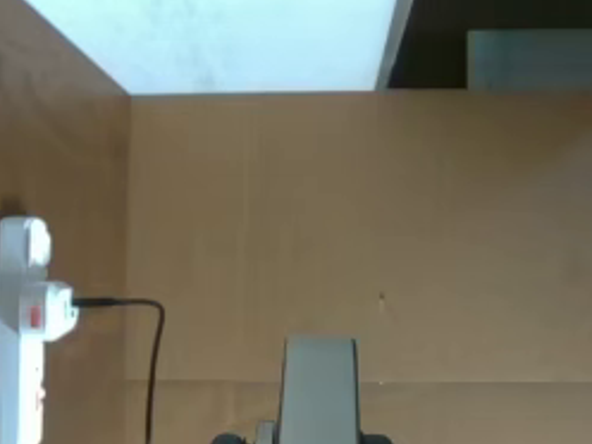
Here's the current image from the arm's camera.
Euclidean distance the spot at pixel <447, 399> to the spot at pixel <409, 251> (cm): 21
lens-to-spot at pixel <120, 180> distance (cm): 109
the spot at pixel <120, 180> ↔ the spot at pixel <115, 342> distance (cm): 22
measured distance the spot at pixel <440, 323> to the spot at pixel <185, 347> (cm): 36
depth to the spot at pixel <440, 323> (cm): 107
